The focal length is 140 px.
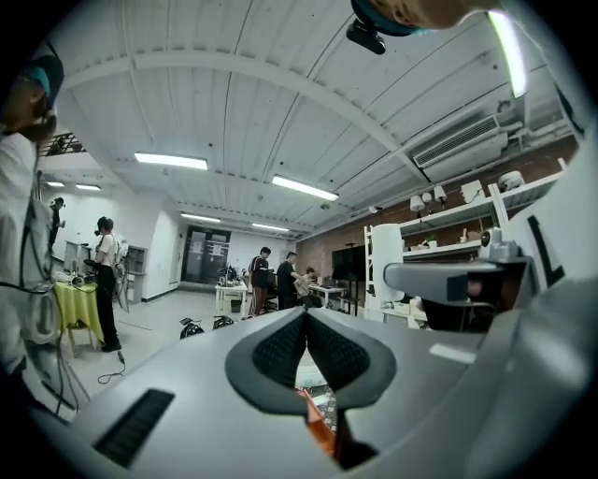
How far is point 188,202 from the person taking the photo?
137.75 inches

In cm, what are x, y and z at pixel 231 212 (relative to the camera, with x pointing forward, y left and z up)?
(414.6, 217.9, 76.3)

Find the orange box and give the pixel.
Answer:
(315, 425)

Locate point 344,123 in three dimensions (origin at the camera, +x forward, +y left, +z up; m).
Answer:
(1.422, -0.537, 1.392)

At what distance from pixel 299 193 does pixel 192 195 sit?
2.863 meters

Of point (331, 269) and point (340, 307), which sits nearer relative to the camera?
point (340, 307)

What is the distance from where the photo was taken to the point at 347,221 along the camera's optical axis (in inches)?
147.18

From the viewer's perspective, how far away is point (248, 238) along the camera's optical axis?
5.245 metres

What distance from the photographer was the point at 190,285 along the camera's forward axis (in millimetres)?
4283

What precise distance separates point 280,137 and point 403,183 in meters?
2.428

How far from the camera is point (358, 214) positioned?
343.8cm

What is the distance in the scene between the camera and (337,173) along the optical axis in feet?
7.802

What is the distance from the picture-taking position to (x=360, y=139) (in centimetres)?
162.4

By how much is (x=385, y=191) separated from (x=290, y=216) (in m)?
2.824

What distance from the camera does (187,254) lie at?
4383mm

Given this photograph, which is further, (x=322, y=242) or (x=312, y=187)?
(x=322, y=242)

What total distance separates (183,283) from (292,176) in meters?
5.304
